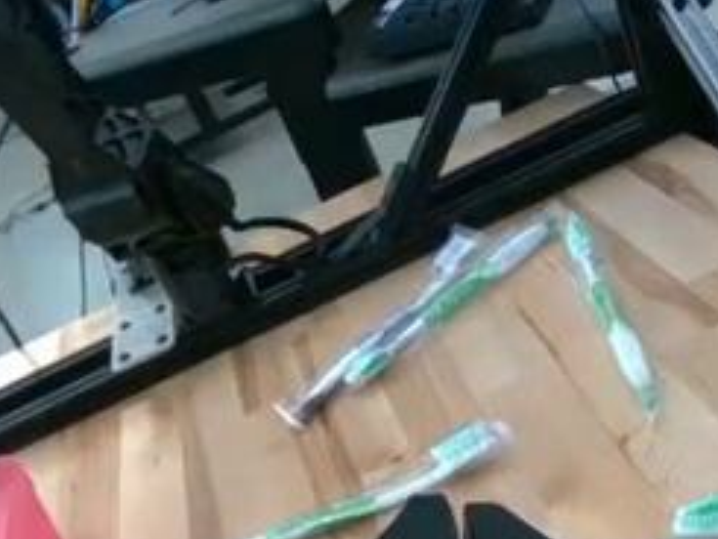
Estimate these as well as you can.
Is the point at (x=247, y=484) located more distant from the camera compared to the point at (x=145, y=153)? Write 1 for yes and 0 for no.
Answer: 0
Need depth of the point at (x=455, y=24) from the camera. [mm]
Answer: 831 mm
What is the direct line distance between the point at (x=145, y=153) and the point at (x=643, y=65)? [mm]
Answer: 344 mm
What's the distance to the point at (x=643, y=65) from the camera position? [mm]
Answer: 671 mm
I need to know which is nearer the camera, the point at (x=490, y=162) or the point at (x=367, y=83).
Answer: The point at (x=490, y=162)
